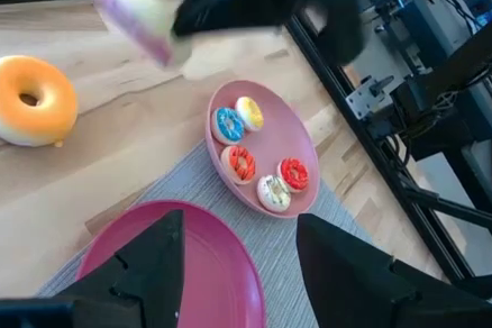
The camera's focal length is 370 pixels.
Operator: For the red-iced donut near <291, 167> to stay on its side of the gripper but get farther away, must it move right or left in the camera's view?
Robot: right
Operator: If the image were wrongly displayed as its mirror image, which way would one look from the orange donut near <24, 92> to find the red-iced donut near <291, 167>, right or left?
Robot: left
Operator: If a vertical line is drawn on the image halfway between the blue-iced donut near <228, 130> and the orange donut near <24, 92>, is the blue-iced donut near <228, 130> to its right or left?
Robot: right
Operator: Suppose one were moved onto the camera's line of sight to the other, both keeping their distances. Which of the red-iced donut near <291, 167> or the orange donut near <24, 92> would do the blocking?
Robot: the orange donut
